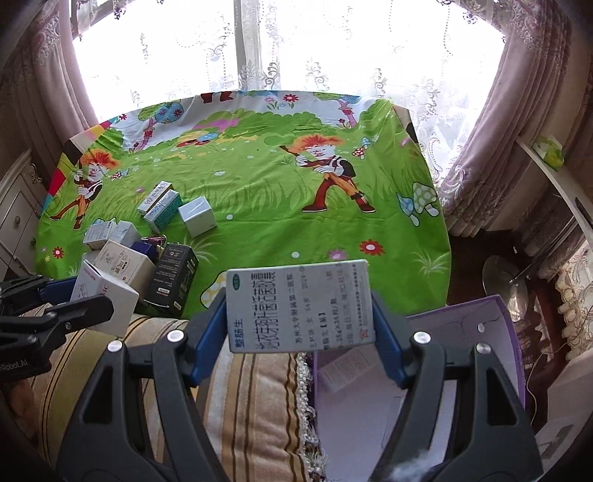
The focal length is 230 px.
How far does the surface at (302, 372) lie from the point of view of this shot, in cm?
19.3 cm

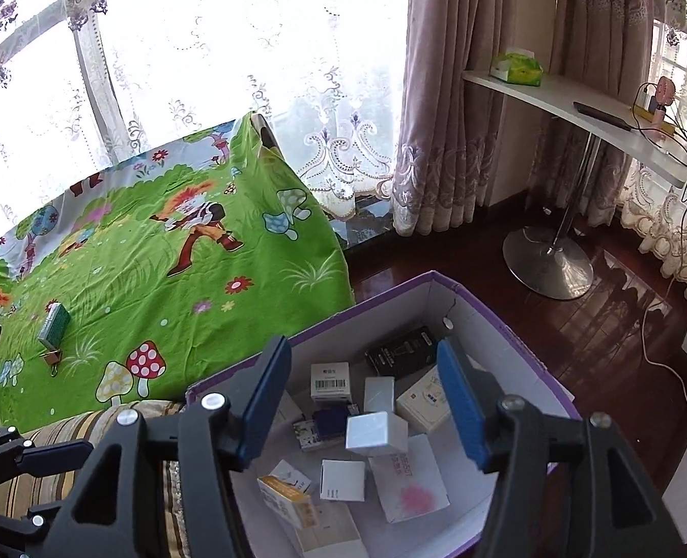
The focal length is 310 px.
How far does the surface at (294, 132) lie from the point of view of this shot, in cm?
85.4 cm

